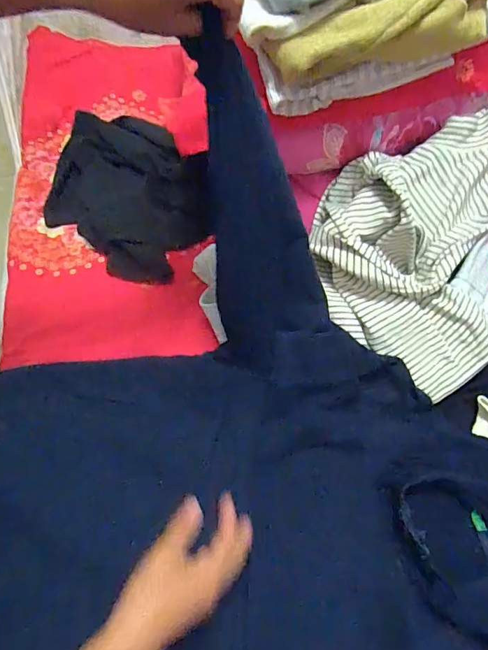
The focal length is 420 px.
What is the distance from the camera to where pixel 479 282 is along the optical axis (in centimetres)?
57.0

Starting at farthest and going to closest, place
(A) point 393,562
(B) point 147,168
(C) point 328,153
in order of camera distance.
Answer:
(B) point 147,168
(C) point 328,153
(A) point 393,562

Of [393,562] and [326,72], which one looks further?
[393,562]

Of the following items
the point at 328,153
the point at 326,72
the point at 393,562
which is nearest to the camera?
the point at 326,72

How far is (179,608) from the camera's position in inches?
13.53

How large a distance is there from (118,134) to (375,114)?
45.4 cm

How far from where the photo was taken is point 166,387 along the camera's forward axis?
602mm

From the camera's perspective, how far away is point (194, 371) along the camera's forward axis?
0.593 meters

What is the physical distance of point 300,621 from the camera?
48.9cm

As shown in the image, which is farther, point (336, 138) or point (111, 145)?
point (111, 145)

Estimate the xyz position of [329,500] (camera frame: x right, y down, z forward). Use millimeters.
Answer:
(111, 223, 545)

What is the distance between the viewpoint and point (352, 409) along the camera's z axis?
55.5 cm

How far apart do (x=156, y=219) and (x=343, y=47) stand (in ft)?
1.293

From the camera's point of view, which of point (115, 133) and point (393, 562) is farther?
point (115, 133)

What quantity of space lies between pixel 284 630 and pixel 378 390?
29.3 centimetres

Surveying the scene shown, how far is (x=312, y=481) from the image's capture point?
1.815 feet

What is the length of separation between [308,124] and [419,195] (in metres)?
0.170

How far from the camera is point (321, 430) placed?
0.560 meters

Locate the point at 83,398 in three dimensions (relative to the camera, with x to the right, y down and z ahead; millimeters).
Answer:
(-219, 101, 609)

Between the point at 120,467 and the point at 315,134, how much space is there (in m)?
0.502

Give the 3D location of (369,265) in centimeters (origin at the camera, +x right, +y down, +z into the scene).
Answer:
(16.0, -7.6, 52.3)

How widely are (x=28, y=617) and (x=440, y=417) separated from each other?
532 millimetres

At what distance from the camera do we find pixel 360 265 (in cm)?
52.6
